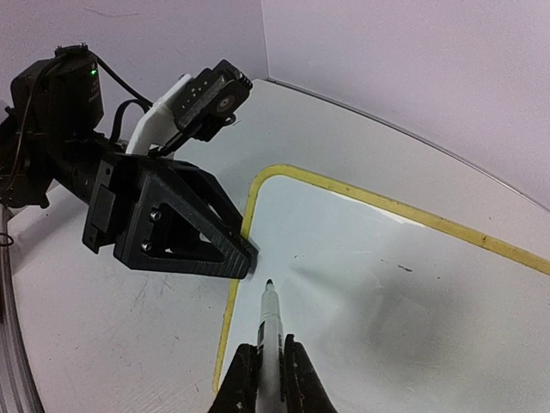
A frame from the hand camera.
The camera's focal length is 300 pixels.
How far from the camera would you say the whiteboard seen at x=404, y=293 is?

13.0 cm

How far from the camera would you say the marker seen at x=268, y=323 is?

10.7 cm

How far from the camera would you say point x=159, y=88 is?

60.3 cm

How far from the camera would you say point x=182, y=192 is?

17.0 cm

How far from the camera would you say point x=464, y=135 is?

45.1 cm

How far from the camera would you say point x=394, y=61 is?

48.4 cm

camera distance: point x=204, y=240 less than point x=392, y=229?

no

